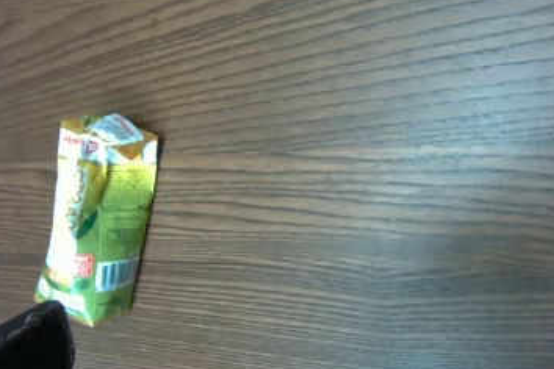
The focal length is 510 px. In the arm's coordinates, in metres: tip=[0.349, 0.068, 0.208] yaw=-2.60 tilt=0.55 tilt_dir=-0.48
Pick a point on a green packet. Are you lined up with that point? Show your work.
Green packet: at (107, 152)
Spot straight below the gripper: (428, 217)
Error right in the image ≈ -0.204 m
Error up in the image ≈ 0.037 m
Image right, in the arm's axes = (cos(yaw), sin(yaw)) = (cos(-2.60), sin(-2.60)) = (-0.857, -0.516)
Image up, in the arm's axes = (-sin(yaw), cos(yaw)) = (0.516, -0.857)
Move = error right * image right + error up * image up = -0.204 * (-0.857, -0.516) + 0.037 * (0.516, -0.857) = (0.194, 0.074) m
Goal = tip + move = (0.349, 0.068) + (0.194, 0.074) = (0.543, 0.142) m
Length of the move = sqrt(0.194^2 + 0.074^2) = 0.208 m
Lined up (within 0.02 m)? 0.208 >= 0.02, so no
